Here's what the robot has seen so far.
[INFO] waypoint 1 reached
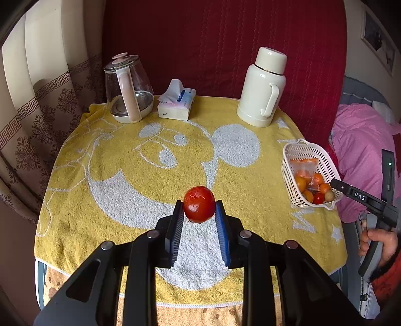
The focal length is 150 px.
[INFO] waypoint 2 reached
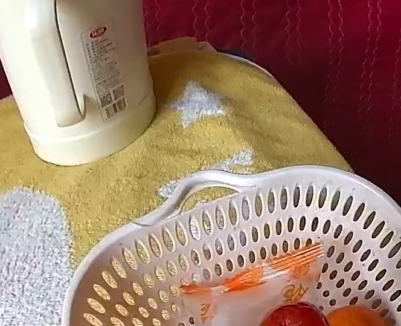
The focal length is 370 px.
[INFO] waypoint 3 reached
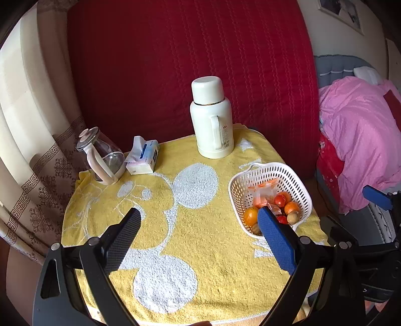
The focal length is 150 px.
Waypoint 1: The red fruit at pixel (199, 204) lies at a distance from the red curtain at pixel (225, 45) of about 36.3 inches.
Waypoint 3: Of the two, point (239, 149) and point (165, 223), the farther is point (239, 149).
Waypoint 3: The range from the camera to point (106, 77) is 29.9 inches.
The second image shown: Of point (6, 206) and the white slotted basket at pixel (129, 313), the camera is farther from point (6, 206).
